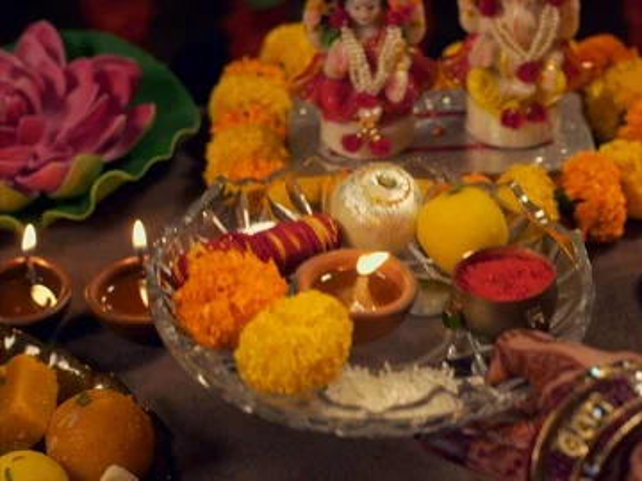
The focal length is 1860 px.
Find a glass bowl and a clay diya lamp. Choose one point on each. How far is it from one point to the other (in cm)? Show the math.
Glass bowl: pixel (371, 358), depth ~ 106.8 cm
Clay diya lamp: pixel (123, 294), depth ~ 117.3 cm
Difference across the image ~ 16.3 cm
Depth difference = 117.3 - 106.8 = 10.5 cm
Total distance = sqrt(difference across the image**2 + depth difference**2) = sqrt(16.3**2 + 10.5**2) = 19.4 cm
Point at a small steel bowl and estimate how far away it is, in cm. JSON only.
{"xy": [503, 310], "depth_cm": 103.2}
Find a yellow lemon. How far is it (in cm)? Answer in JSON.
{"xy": [460, 225], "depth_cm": 109.1}
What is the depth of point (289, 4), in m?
1.51
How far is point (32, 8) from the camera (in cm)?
150.7
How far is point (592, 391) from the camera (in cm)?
90.6
